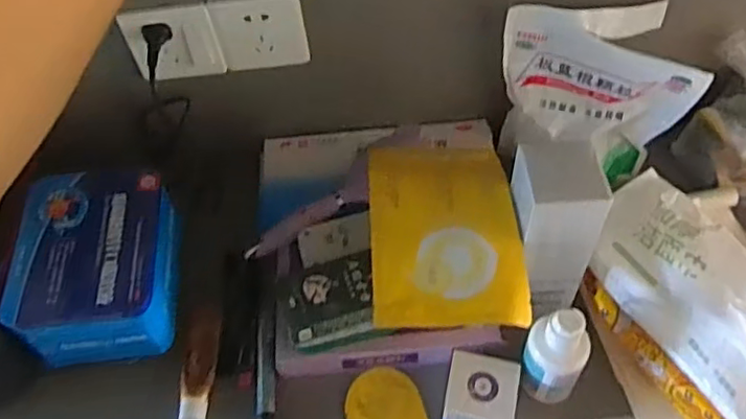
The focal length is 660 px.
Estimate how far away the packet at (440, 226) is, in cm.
55.5
